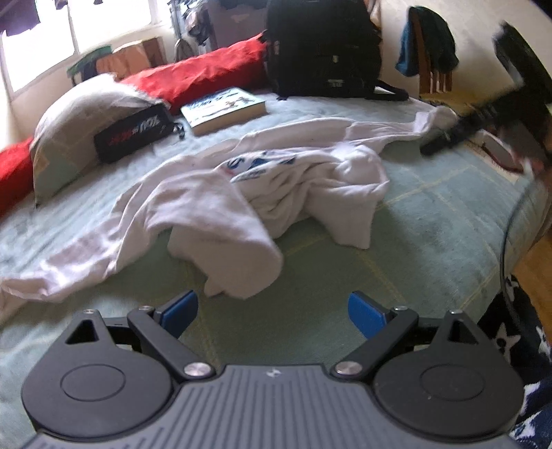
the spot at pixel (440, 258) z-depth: 0.222 metres
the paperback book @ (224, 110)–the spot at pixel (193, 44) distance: 1.593 metres
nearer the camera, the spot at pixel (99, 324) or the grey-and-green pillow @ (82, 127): The spot at pixel (99, 324)
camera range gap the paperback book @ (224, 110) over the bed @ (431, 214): 0.299 metres
